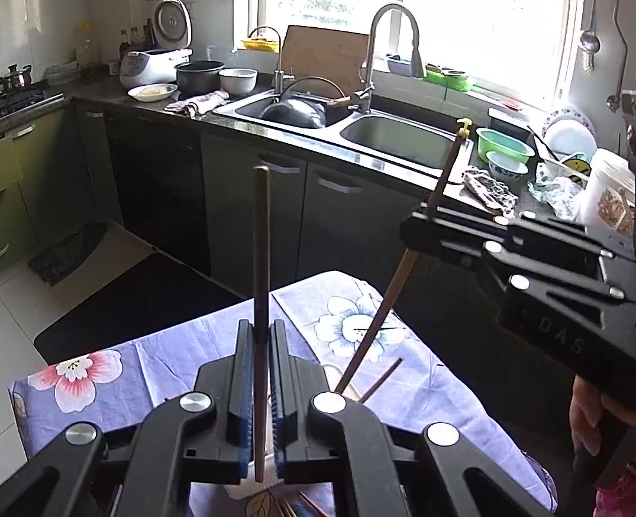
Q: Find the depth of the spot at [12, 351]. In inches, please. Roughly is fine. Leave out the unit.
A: 43
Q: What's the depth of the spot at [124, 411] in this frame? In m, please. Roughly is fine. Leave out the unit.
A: 0.41
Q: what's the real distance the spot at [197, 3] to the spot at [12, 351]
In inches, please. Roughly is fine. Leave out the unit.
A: 72
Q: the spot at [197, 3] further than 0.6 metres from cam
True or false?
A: true
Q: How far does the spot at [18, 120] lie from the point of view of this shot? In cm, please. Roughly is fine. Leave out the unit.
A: 110
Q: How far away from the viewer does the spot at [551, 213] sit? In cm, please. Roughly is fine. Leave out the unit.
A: 82
